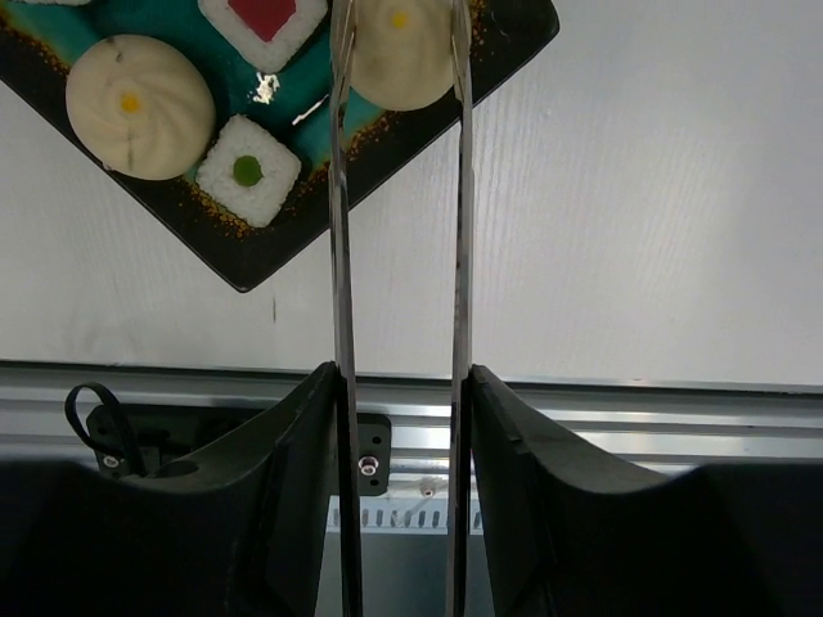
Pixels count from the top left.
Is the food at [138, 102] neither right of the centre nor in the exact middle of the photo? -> yes
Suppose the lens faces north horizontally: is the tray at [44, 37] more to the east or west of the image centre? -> west
